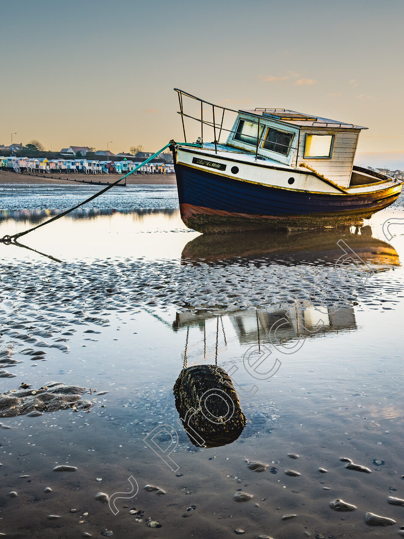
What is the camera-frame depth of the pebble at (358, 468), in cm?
363.9
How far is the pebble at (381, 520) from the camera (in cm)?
306.1
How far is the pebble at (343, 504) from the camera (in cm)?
320.7
